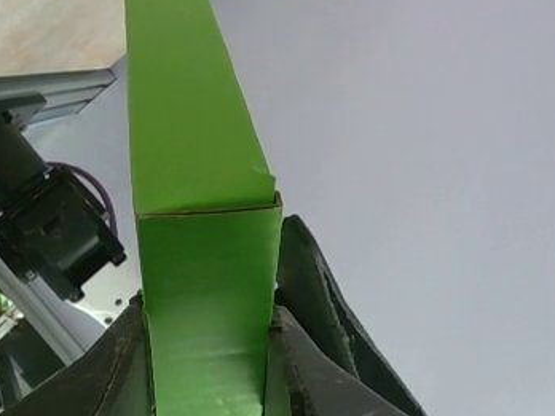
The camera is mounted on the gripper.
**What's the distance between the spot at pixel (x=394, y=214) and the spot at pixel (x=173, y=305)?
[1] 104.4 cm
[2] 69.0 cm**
[2]

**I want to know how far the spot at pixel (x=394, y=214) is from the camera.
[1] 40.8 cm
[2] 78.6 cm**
[2]

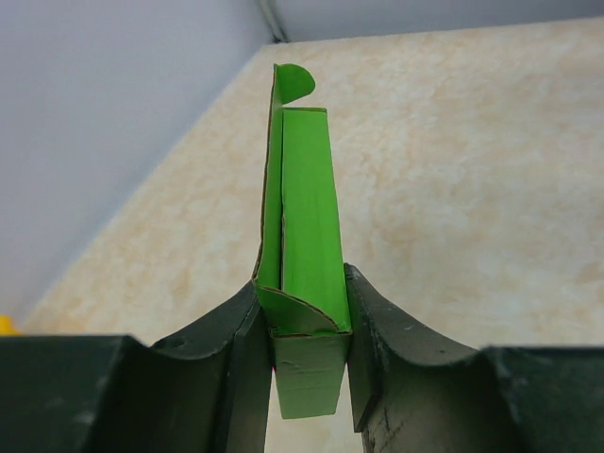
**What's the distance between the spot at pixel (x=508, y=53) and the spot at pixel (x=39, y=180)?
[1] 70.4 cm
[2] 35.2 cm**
[1]

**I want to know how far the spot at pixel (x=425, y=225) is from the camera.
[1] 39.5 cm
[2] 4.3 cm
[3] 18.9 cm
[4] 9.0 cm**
[1]

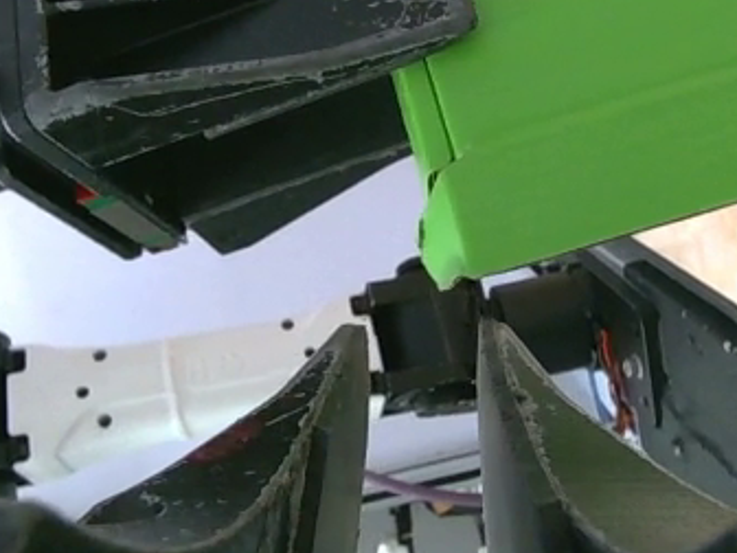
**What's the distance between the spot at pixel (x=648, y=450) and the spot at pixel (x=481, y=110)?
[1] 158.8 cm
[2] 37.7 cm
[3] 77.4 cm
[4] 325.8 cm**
[2]

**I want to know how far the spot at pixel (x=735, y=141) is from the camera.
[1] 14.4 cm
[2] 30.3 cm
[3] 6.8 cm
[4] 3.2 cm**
[1]

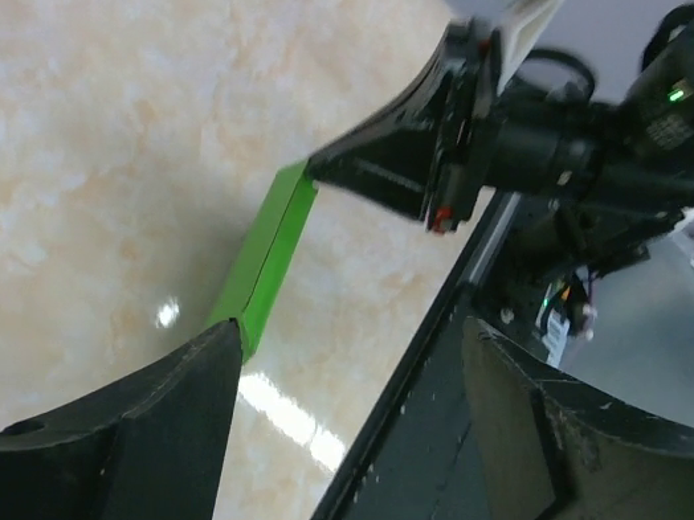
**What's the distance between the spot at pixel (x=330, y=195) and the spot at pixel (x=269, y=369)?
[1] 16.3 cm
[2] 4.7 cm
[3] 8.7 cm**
[1]

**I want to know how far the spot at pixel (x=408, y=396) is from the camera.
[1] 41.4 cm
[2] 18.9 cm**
[1]

